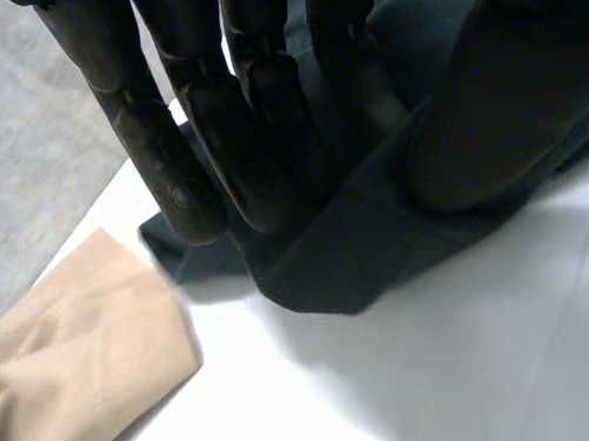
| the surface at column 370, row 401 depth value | 12 centimeters |
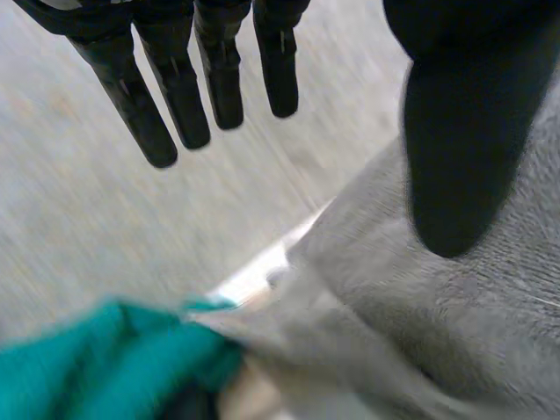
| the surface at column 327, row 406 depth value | 22 centimeters |
